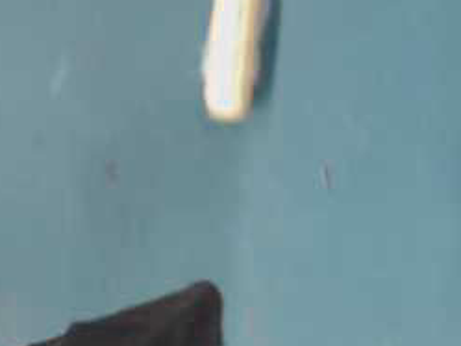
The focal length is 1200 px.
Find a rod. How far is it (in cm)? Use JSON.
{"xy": [234, 43], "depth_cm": 22.1}
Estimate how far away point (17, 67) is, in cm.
22.5
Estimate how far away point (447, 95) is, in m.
0.22
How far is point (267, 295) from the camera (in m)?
0.23
